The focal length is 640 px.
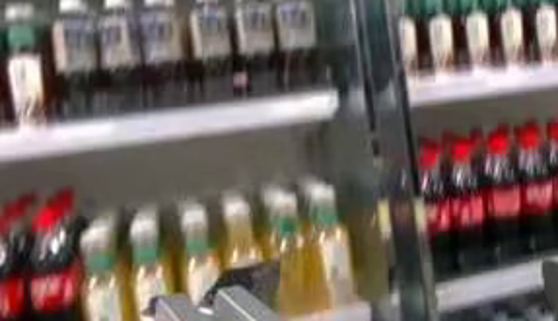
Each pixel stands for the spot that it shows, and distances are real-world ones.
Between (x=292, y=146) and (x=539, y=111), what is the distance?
1.961 feet

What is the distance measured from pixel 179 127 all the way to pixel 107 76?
141 millimetres

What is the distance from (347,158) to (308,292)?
228 mm

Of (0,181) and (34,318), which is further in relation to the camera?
(0,181)

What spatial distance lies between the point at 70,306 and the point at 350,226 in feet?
1.455

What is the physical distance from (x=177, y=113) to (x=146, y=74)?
0.094 m

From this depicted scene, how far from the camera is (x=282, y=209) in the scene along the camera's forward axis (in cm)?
107.0

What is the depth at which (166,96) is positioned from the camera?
3.500 feet

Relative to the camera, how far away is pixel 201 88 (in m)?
1.073

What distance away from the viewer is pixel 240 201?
108.5 cm

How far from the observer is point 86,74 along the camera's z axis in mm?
1038

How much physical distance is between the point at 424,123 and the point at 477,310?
15.77 inches

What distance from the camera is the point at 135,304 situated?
3.402 feet

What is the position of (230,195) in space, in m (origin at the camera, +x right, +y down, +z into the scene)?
(-0.082, 0.061, 1.190)

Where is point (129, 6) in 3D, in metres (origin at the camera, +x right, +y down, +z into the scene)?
(-0.233, -0.245, 1.049)

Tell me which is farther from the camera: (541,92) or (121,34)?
(541,92)

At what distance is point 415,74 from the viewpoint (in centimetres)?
110.2

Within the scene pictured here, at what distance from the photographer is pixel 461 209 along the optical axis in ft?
3.629

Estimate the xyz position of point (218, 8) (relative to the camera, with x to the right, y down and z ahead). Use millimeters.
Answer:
(-95, -249, 1063)

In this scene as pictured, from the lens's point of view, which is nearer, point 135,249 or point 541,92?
point 135,249

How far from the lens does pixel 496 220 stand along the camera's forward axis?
3.676ft
